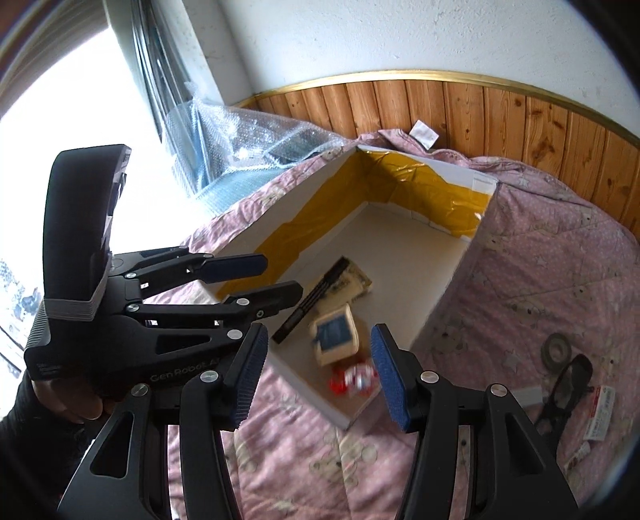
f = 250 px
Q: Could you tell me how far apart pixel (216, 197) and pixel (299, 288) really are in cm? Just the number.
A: 70.1
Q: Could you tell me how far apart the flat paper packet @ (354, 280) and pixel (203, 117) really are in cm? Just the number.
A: 92.8
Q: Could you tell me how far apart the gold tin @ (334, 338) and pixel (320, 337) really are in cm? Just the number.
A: 1.6
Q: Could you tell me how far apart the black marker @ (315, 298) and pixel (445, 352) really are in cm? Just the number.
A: 16.9
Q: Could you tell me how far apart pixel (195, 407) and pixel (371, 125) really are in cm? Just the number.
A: 69.5
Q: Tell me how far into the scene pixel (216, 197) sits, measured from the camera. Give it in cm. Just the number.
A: 74.5
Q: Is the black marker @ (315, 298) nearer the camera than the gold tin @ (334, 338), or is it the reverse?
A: gold tin
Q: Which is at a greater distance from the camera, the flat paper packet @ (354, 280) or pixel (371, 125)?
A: pixel (371, 125)
